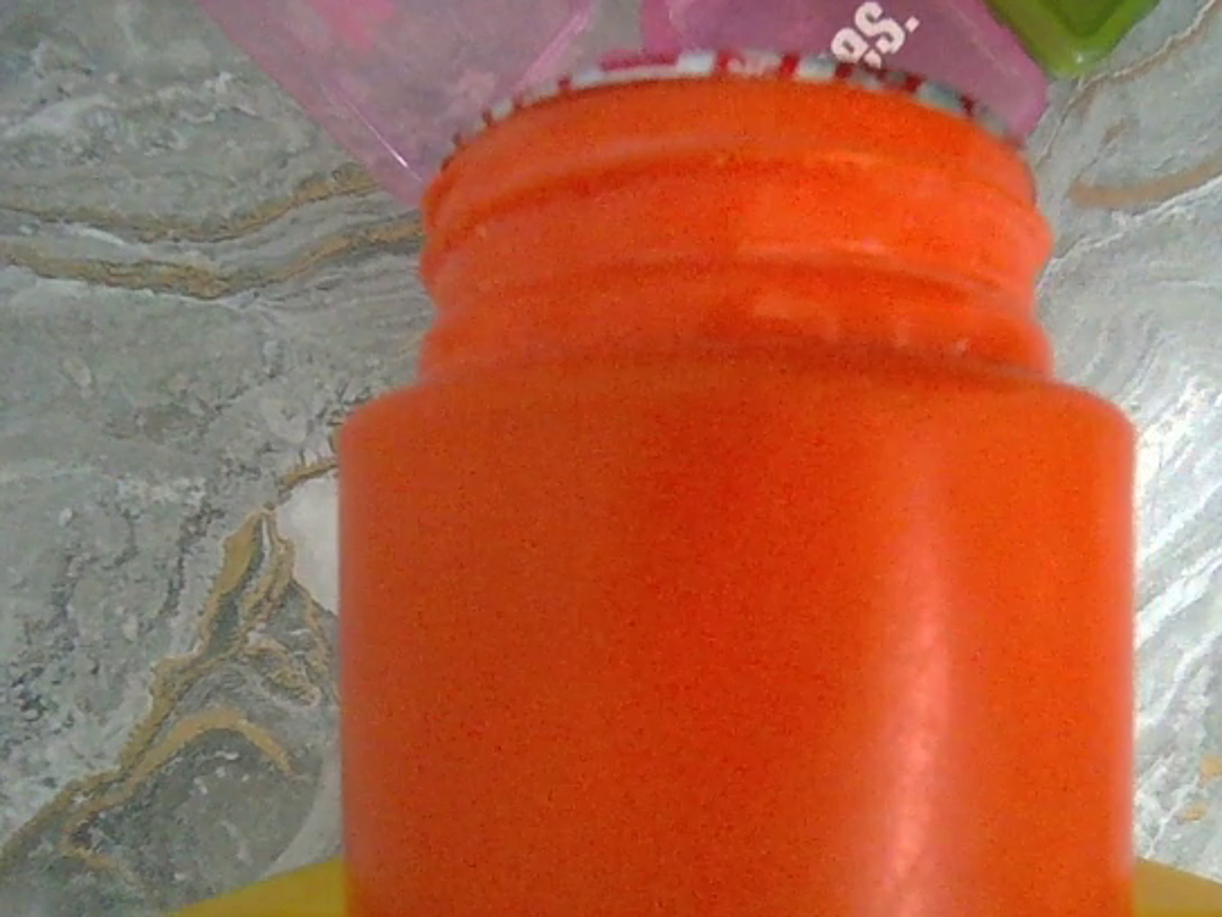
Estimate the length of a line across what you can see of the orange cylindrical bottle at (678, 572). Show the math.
True size ≈ 5.3 cm
Endpoints: (344, 572), (1128, 572)
Apparent size = 1128 - 344 = 784 px
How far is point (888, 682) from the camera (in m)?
0.049
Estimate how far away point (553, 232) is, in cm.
5.7
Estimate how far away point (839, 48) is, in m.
0.091
